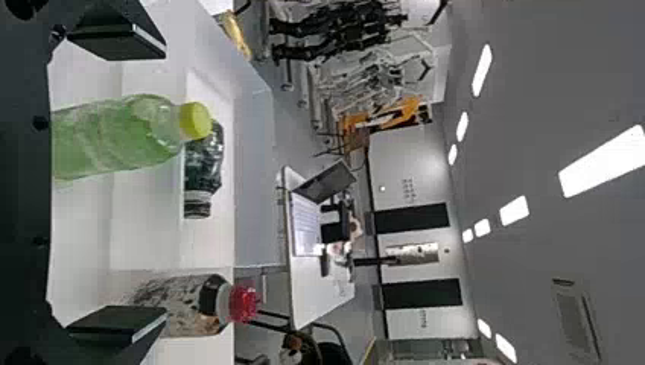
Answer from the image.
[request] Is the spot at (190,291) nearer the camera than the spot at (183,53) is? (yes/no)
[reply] Yes.
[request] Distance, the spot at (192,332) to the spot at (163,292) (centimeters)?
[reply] I get 4.9 centimeters.
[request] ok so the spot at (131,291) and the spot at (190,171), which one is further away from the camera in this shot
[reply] the spot at (190,171)
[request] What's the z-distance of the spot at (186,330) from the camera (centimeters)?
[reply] 32.3 centimeters.
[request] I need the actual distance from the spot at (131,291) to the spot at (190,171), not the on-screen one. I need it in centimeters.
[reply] It comes to 14.5 centimeters.
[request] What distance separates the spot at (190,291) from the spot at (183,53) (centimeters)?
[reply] 26.7 centimeters
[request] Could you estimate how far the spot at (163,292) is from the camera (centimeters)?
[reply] The camera is 33.1 centimeters from the spot at (163,292).
